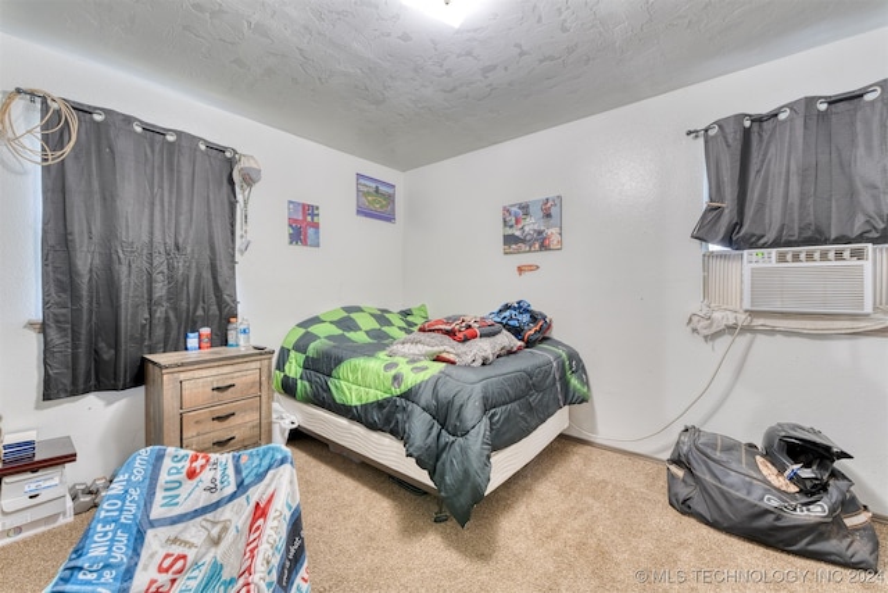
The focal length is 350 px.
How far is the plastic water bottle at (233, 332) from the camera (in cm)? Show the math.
Edge pixels: (232, 316), (232, 347)
Physical size: about 21.4 cm
Size in pixels = 347 - 316 = 31 px
Distance = focal length * physical size / size in pixels = 350 * 21.4 / 31 = 241.6 cm
